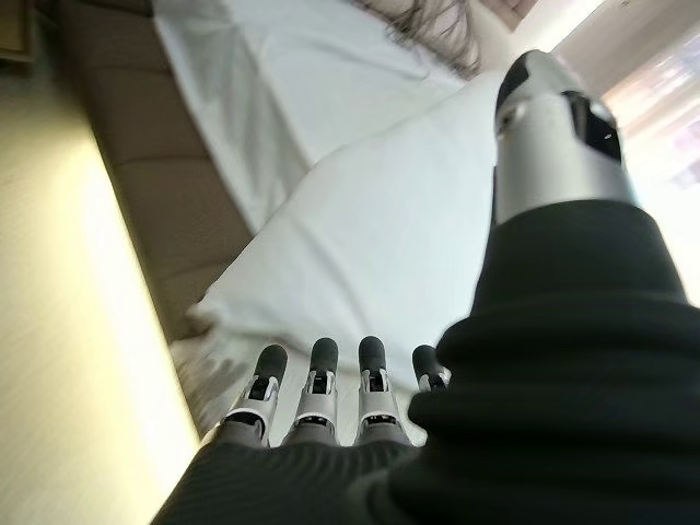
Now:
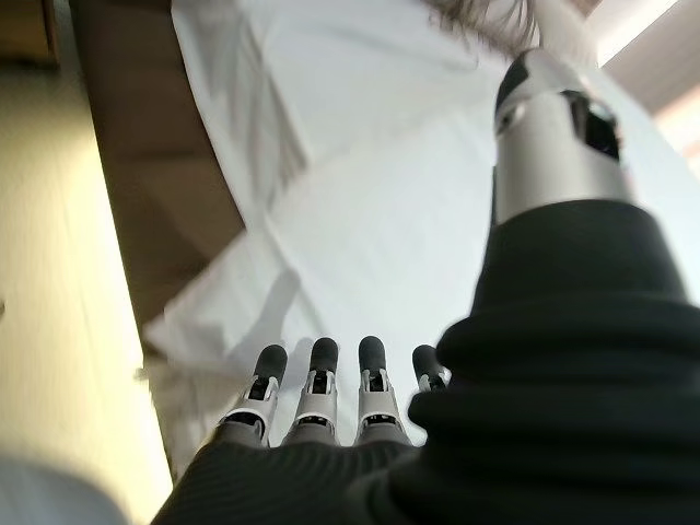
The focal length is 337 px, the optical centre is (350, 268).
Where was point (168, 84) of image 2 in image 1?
[160, 90]
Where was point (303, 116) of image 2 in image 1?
[300, 123]
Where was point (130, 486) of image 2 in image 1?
[154, 461]
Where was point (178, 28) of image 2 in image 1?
[165, 37]
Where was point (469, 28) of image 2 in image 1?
[419, 41]
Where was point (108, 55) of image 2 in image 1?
[98, 60]
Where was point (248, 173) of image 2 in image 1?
[247, 172]
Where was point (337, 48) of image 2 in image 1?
[318, 62]
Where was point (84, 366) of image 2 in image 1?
[97, 358]
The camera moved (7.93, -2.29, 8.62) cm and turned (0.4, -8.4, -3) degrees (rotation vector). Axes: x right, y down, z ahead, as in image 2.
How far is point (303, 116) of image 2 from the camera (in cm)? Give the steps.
In image 1: (300, 123)
Lens distortion: small
With the camera's turn undone = (300, 123) rotated by (-0.4, 8.4, 3) degrees = (357, 126)
Parallax in x = 357 − 303 = 54 px
Pixels from centre = 357 − 350 = 7 px
Depth = (focal length × move right − pixels from centre × move ahead) / parallax = (337 × 7.93 − 7 × 8.62) / 54 = (2672.41 − 60.34) / 54 = 2612.07 / 54 = 48.4 cm
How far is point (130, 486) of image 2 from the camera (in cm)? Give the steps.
In image 1: (154, 461)
Lens distortion: small
With the camera's turn undone = (154, 461) rotated by (-0.4, 8.4, 3) degrees = (206, 442)
Parallax in x = 206 − 130 = 76 px
Pixels from centre = 206 − 350 = -144 px
Depth = (focal length × move right − pixels from centre × move ahead) / parallax = (337 × 7.93 − (-144) × 8.62) / 76 = (2672.41 − (-1241.28)) / 76 = 3913.69 / 76 = 51.5 cm
